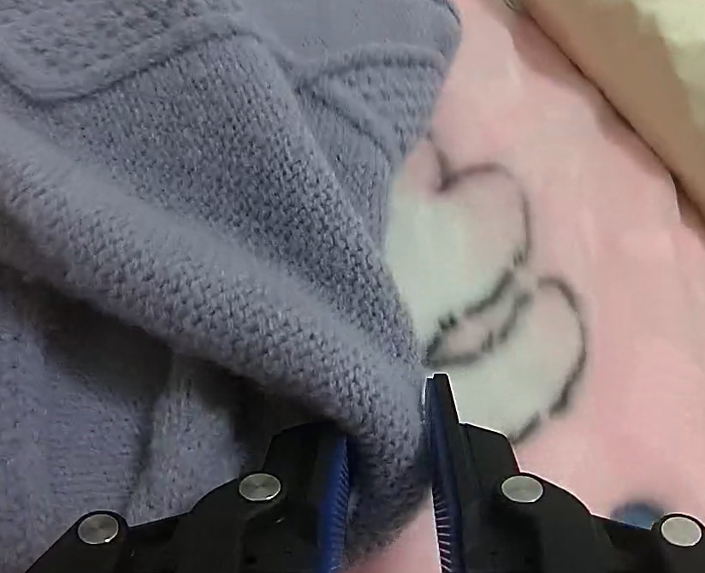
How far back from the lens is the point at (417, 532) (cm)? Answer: 12 cm from the camera.
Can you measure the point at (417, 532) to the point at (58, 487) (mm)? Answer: Somewhere around 86 mm.
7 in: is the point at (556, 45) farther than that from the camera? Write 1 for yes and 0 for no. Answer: 1
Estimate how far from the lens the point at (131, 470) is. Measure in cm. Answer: Roughly 10 cm.
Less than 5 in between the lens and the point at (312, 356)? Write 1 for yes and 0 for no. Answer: 1
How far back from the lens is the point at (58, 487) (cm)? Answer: 9 cm or so.
